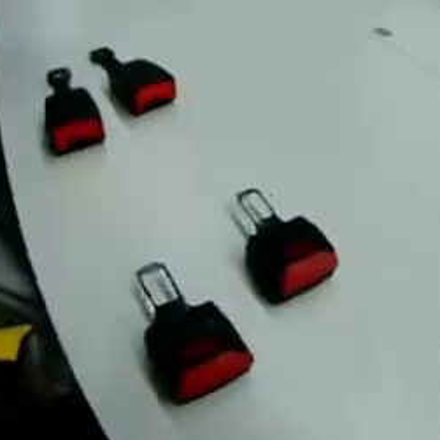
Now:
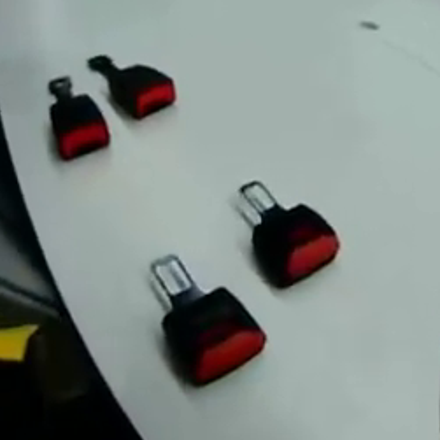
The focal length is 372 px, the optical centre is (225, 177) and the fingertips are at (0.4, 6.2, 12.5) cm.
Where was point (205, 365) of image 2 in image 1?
[186, 384]
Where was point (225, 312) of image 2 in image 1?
[211, 329]
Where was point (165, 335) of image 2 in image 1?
[147, 350]
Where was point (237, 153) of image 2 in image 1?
[236, 157]
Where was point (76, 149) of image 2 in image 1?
[69, 144]
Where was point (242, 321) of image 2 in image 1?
[229, 339]
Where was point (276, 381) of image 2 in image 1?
[264, 400]
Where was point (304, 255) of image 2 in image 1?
[299, 271]
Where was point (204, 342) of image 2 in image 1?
[187, 360]
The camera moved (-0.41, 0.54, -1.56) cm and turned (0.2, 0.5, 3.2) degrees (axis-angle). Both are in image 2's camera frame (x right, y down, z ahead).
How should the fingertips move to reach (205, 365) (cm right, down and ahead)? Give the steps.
In image 1: (186, 384)
Lens distortion: too large to triangulate
Depth ≈ 18.7 cm
Right of the camera ≈ -1.1 cm
Down from the camera ≈ 10.4 cm
Offset = (right, down, depth) − fingertips = (-1.1, 10.4, 18.7) − (0.4, 6.2, 12.5) = (-1.5, 4.2, 6.2) cm
Between the fingers? no
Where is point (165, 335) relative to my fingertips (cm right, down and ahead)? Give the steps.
In image 1: (147, 350)
Lens distortion: too large to triangulate
Depth ≈ 20.9 cm
Right of the camera ≈ -3.6 cm
Down from the camera ≈ 9.6 cm
Offset = (right, down, depth) − fingertips = (-3.6, 9.6, 20.9) − (0.4, 6.2, 12.5) = (-4.0, 3.4, 8.4) cm
Between the fingers? no
